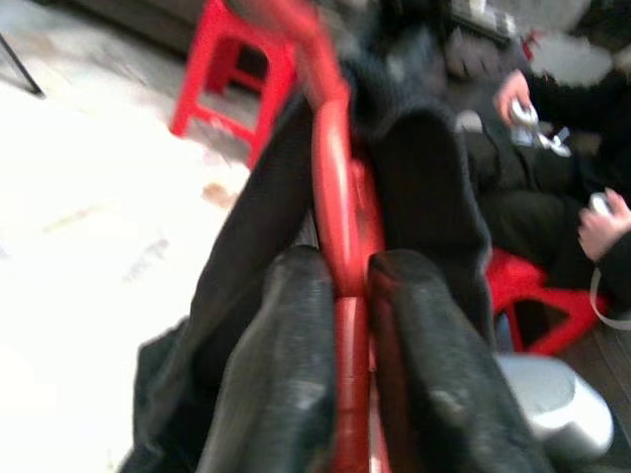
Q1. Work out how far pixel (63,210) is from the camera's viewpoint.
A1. Pixel (63,210) sits about 100.6 centimeters away.

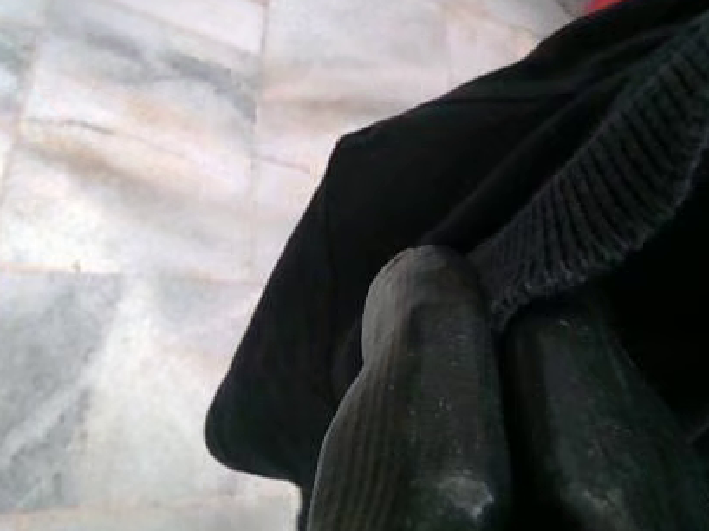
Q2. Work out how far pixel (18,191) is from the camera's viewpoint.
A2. Pixel (18,191) sits about 81.8 centimeters away.

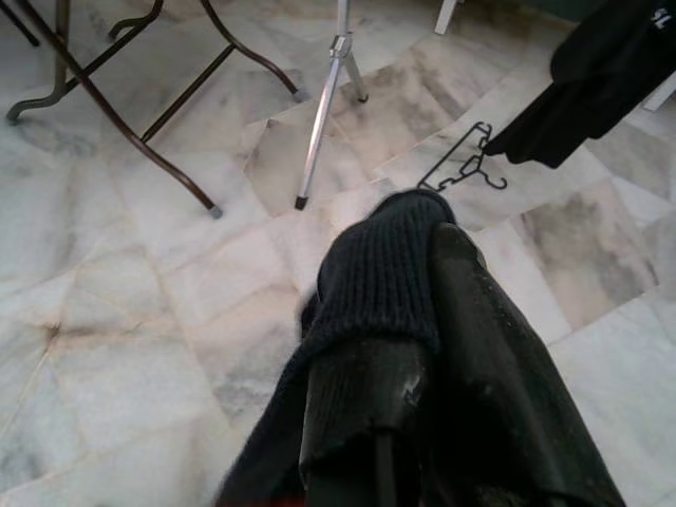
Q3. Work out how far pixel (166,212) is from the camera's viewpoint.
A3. Pixel (166,212) sits about 99.1 centimeters away.

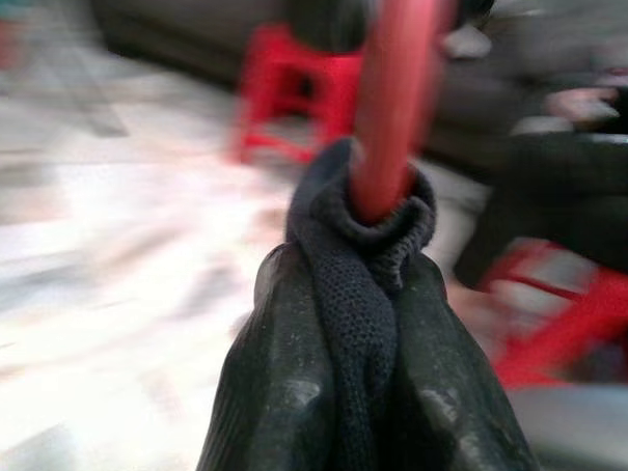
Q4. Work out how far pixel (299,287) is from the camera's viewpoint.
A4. Pixel (299,287) sits about 6.6 centimeters away.

